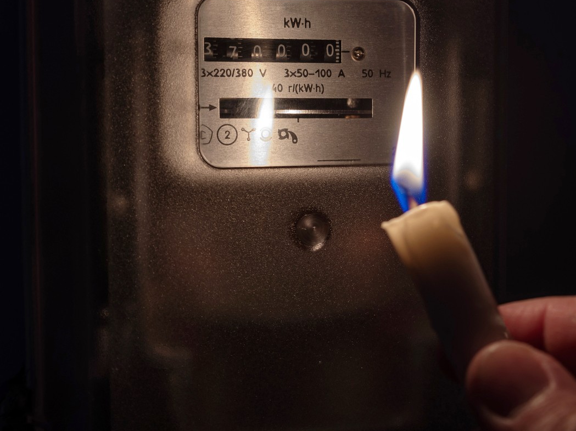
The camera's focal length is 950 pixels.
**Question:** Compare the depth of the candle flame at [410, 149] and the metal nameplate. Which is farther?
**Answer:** The metal nameplate

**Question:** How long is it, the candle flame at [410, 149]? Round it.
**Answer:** 0.04 metres

